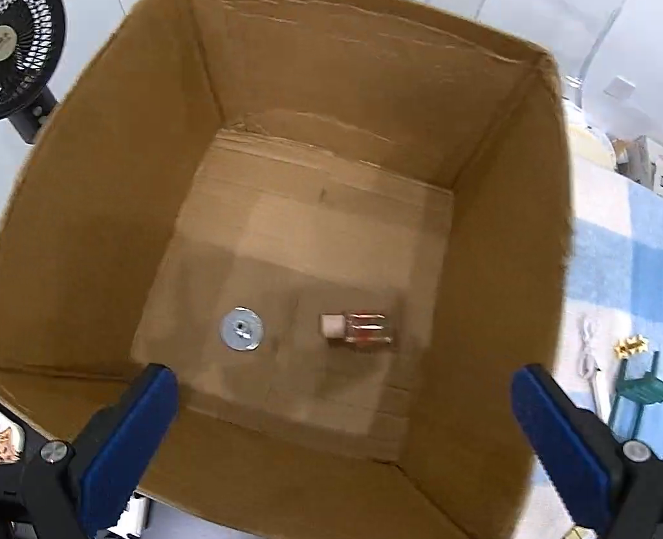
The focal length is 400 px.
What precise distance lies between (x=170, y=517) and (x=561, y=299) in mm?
374

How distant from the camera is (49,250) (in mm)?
196

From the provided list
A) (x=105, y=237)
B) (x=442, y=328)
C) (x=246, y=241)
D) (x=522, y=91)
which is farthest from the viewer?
(x=246, y=241)

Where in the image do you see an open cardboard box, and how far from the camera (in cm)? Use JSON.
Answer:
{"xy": [90, 186], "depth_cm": 22.2}

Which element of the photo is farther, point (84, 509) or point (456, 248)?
point (456, 248)

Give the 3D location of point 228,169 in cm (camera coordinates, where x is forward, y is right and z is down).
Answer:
(38.8, -10.6, -10.2)

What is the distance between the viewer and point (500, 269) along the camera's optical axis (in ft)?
0.759

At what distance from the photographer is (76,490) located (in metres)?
0.060

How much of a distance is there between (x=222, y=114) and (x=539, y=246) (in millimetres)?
333

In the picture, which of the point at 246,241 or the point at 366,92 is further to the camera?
the point at 246,241

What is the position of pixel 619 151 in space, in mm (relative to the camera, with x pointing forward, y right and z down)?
(1145, 1073, -429)

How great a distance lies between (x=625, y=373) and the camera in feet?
1.176

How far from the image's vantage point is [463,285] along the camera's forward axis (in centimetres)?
29.7

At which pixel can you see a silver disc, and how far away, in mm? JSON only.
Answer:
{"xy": [242, 329], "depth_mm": 347}

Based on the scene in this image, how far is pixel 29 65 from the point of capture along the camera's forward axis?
403 millimetres

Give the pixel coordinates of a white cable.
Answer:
(592, 361)

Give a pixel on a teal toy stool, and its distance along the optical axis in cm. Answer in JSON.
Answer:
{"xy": [647, 390], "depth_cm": 30.9}

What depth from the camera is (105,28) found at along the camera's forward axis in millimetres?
1130

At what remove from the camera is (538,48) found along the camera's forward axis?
0.650 ft

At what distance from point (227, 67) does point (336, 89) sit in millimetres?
101

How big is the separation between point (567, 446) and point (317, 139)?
1.194ft

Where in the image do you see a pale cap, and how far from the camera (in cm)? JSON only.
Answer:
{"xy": [334, 327], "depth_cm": 33.0}
